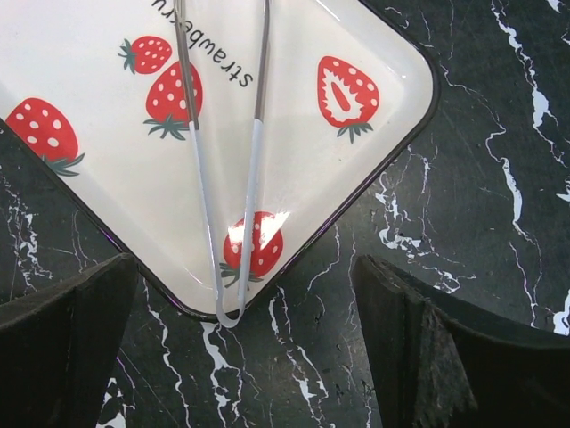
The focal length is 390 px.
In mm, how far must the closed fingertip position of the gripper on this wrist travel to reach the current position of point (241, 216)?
153

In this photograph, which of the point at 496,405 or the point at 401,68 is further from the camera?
the point at 401,68

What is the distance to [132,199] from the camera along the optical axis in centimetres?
30.3

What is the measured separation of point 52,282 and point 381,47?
322 millimetres

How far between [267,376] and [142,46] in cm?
28.2

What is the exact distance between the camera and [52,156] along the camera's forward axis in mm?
302

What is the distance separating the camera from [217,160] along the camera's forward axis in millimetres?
303

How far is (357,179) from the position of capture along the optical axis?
28.9cm

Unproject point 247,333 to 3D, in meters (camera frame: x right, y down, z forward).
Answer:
(-0.030, 0.092, 0.298)

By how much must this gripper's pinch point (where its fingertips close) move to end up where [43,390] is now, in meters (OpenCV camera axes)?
(-0.037, 0.020, -0.068)

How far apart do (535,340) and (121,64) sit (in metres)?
0.334

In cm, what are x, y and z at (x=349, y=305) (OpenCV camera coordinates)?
(4.9, 6.9, 29.6)

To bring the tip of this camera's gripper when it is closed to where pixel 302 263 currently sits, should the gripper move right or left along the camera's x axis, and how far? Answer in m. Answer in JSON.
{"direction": "right", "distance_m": 0.029}

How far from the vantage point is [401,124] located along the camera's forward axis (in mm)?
291

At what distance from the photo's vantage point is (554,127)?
0.298 metres

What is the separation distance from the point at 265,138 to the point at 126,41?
0.467ft

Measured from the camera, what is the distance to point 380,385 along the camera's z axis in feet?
0.397

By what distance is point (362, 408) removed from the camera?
29.1 centimetres

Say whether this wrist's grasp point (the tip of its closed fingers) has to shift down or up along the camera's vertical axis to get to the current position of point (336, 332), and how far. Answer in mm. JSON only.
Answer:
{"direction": "down", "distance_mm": 71}

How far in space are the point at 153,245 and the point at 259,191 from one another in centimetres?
9.3

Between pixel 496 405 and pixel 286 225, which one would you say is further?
pixel 286 225

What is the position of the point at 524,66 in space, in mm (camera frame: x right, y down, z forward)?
(181, -112, 301)

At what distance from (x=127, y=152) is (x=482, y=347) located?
0.297 meters

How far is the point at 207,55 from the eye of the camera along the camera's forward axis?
308 mm
